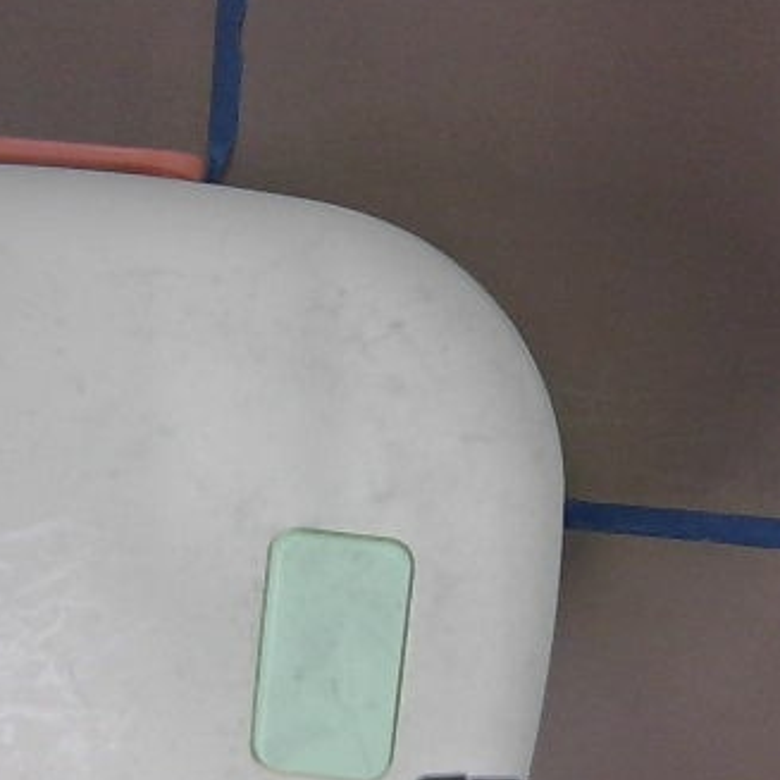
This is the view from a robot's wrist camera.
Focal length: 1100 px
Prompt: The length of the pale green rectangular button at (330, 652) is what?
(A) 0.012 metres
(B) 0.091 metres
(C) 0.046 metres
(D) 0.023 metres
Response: (C)

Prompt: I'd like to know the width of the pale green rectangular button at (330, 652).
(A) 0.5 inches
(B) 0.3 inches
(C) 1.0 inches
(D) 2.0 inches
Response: (C)

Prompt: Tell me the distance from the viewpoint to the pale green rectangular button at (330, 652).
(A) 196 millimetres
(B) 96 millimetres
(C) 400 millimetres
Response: (A)

